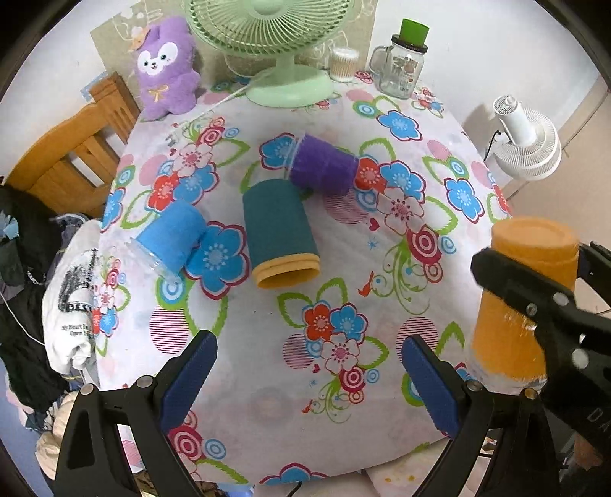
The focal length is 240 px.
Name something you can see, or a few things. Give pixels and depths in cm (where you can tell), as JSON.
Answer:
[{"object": "green fan", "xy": [283, 46]}, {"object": "wooden chair", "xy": [73, 153]}, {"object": "green lid", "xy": [414, 32]}, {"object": "blue cup", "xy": [172, 237], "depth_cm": 21.5}, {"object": "teal cup", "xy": [281, 231], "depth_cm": 21.6}, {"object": "swab tub", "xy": [344, 65], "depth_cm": 34.8}]

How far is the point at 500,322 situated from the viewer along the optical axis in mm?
87

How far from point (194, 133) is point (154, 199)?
0.467ft

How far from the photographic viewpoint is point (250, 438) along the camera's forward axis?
0.665ft

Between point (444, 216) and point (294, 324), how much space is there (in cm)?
25.3

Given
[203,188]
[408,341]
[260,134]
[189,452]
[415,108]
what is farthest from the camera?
[415,108]

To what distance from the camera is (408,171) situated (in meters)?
0.31

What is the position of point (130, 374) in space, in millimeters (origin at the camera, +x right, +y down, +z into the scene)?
(-227, 139, 213)

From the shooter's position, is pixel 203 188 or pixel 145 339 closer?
pixel 145 339

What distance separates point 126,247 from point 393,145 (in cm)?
43.9

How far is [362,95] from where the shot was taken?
0.37m

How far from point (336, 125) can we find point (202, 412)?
1.477 ft

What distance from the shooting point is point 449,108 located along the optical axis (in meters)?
0.54

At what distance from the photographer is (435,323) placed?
24.6 centimetres

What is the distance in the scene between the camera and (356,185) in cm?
29.8

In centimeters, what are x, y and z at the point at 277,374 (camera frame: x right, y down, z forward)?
(-3.2, 11.3, 22.8)

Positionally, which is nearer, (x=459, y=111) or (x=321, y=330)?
(x=321, y=330)

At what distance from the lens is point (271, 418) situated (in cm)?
21.2
